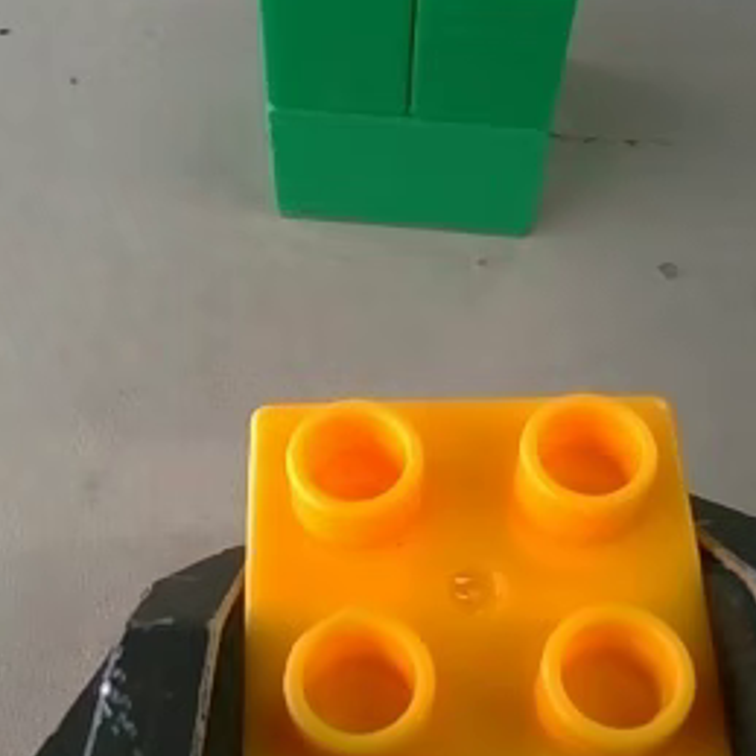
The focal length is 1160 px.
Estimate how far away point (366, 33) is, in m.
0.117
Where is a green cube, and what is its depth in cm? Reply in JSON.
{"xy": [415, 7], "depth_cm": 11.4}
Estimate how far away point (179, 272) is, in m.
0.141
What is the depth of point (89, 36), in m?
0.158
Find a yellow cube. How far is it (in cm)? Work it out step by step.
Pixel: (474, 649)
Opposite edges: (245, 663), (712, 652)
Size in the image = √((712 − 245)² + (663 − 652)²) = 467 px
True size ≈ 3.3 cm
Distance = focal length × true size / size in the image = 1160 × 3.3 / 467 = 8.2 cm
